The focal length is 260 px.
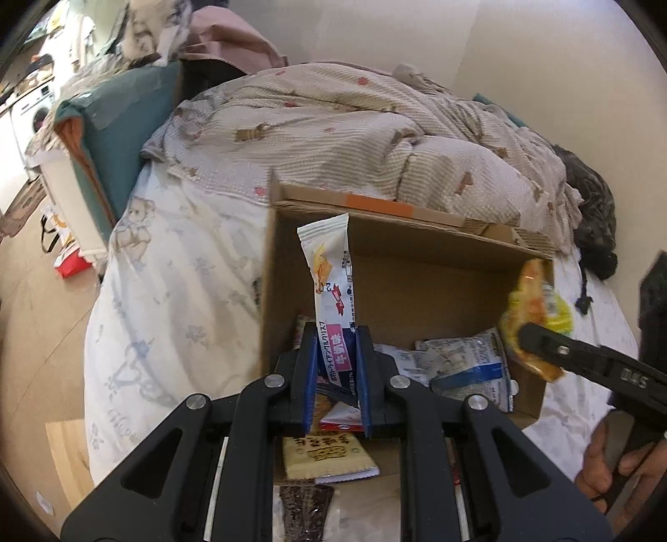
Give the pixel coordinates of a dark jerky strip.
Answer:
(306, 513)

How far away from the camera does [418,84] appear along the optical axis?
91.1 cm

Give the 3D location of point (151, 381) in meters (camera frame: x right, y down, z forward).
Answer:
(-0.186, 0.116, 0.193)

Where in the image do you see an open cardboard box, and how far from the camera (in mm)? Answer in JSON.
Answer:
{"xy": [417, 249], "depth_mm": 216}

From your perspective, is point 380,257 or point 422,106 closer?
point 380,257

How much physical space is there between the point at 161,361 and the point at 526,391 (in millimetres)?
398

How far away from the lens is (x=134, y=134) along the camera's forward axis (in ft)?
1.023

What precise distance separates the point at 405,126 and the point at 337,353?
0.468 m

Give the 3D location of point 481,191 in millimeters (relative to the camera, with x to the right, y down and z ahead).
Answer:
(247, -128, 372)

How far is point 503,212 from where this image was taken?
362 millimetres

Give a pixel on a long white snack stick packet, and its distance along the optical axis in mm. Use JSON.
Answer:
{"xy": [331, 287], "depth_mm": 112}

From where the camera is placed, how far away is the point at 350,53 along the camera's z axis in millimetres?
1071

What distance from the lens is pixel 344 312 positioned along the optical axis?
109mm

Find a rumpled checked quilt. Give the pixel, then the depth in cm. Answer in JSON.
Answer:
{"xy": [354, 138], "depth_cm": 40.8}

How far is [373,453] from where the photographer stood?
0.164 m

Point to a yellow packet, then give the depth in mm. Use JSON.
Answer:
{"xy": [325, 456], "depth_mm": 138}

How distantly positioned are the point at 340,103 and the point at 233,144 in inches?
9.37

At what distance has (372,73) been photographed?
1.581 feet

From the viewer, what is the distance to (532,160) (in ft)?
1.492

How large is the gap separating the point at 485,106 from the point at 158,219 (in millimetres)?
1235

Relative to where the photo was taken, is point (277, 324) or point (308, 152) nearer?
point (277, 324)
